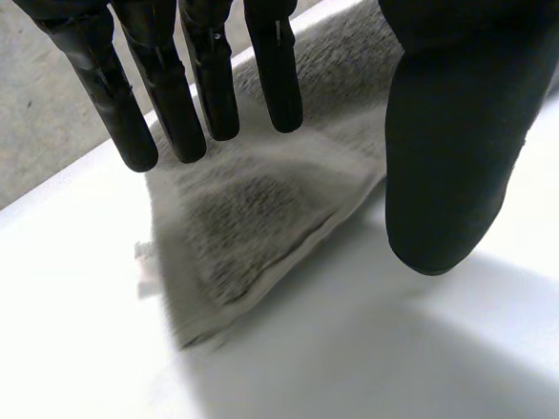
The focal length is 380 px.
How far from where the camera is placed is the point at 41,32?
51.3 centimetres

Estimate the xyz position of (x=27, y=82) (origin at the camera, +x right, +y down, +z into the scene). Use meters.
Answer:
(-0.359, -0.181, 0.518)

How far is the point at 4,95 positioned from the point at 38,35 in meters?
0.10

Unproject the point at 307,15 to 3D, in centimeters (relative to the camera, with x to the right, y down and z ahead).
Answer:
(5.2, -36.3, 69.3)

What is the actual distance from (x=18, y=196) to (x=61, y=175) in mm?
74

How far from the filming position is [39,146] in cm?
54.5

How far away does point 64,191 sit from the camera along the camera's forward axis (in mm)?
484

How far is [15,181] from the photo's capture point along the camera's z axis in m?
0.54

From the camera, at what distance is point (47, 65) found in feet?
1.72

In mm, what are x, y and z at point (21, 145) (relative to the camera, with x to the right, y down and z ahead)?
(-377, -94, 533)

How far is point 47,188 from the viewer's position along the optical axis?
20.71 inches

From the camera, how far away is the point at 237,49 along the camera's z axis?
667mm

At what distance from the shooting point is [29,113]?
52.8 cm

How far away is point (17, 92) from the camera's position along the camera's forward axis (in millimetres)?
516
